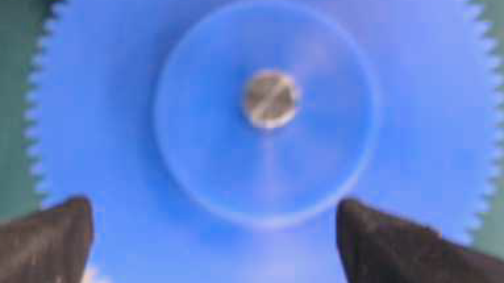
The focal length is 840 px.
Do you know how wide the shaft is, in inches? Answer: That'd be about 0.5 inches.
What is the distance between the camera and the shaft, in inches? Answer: 7.7 inches or so.
